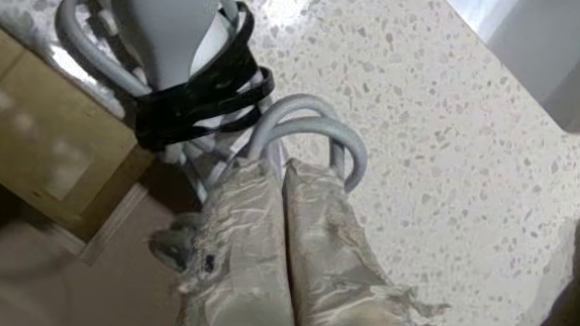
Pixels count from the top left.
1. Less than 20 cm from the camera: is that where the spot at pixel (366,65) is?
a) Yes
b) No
b
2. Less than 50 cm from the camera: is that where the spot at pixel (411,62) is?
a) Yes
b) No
a
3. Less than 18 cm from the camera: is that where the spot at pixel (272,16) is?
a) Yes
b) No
b
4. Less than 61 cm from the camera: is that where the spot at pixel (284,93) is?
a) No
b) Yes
b
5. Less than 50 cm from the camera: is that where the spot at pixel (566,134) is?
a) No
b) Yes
b
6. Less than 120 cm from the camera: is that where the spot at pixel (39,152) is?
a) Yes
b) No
a
